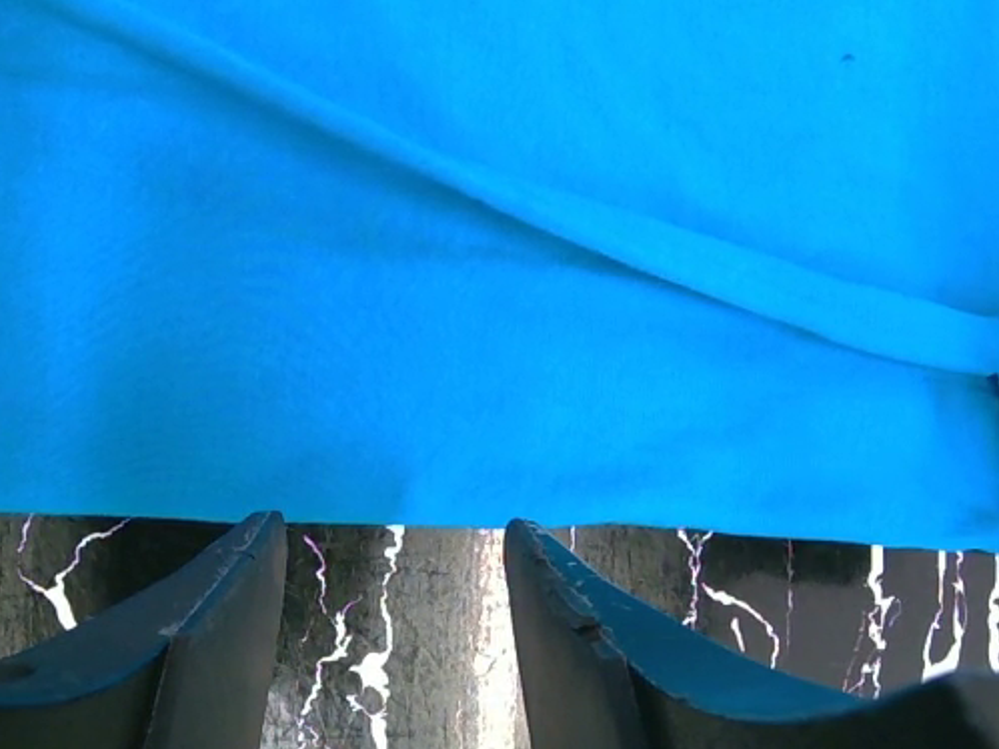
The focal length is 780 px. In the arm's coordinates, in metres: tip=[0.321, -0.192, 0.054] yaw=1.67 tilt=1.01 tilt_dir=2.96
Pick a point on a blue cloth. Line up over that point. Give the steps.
Blue cloth: at (365, 237)
Where the gripper would land: (322, 536)
Error right in the image ≈ 0.006 m
Error up in the image ≈ 0.074 m
Image right, in the arm's axes = (cos(yaw), sin(yaw)) = (cos(1.67), sin(1.67)) = (-0.099, 0.995)
Image up, in the arm's axes = (-sin(yaw), cos(yaw)) = (-0.995, -0.099)
Move = error right · image right + error up · image up = 0.006 · (-0.099, 0.995) + 0.074 · (-0.995, -0.099) = (-0.074, -0.001) m
New position = tip + move = (0.321, -0.192) + (-0.074, -0.001) = (0.247, -0.193) m
Length of the move = √((-0.074)² + (-0.001)²) = 0.074 m
Already lined up (within 0.02 m)? 0.074 ≥ 0.02, so no
